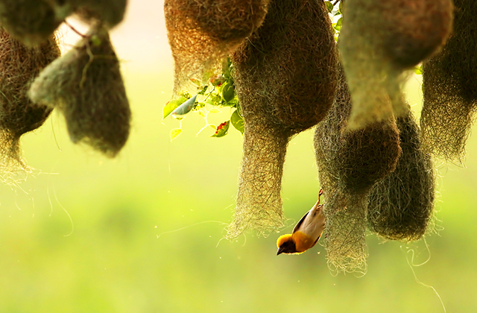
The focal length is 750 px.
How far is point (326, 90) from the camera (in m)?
1.23
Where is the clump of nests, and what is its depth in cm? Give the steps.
Pixel: (350, 176)
Edges: (341, 68), (344, 270)
Apparent size = √((344 - 341)² + (270 - 68)²) = 202 px
Actual size ≈ 37.5 cm
Depth = focal length × actual size / apparent size = 750 × 37.5 / 202 = 139.2 cm
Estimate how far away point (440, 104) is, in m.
1.41
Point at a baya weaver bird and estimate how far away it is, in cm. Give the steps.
Pixel: (303, 232)
Edges: (277, 255), (322, 189)
Apparent size = √((322 - 277)² + (255 - 189)²) = 80 px
Actual size ≈ 16.6 cm
Depth = focal length × actual size / apparent size = 750 × 16.6 / 80 = 155.6 cm
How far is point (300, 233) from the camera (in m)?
1.56
